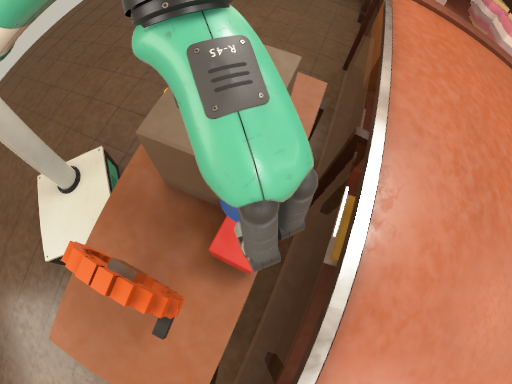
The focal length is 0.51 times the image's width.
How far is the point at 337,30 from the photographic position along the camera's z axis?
219.5 cm

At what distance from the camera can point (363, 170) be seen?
1.732ft

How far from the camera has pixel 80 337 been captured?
448mm

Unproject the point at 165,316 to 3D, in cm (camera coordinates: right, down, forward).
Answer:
(-13.0, 17.9, 33.3)

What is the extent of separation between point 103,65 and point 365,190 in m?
2.31

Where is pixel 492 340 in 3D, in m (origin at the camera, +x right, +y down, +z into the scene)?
(0.638, 0.401, 0.415)

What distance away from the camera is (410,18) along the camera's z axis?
0.88 m

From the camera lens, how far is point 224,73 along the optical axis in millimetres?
116

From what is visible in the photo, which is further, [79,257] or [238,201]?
[79,257]

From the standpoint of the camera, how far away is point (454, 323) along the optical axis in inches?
17.16

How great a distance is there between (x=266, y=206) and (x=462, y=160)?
0.77 metres

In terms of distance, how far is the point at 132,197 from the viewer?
1.908 ft

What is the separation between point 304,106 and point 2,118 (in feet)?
3.38

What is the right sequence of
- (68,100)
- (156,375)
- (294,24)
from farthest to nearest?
(294,24) → (68,100) → (156,375)

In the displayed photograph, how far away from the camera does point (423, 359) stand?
0.41 metres

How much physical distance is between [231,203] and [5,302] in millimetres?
2084

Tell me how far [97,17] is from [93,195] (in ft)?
8.00

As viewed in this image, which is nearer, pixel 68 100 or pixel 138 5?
pixel 138 5

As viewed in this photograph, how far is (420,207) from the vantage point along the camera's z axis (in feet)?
1.75

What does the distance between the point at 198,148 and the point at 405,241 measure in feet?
1.74

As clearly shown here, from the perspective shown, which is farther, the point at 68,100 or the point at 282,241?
the point at 68,100

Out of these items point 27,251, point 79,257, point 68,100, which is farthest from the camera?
point 68,100

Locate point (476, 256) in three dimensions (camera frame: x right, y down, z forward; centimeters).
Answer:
(57.6, 16.9, 49.8)
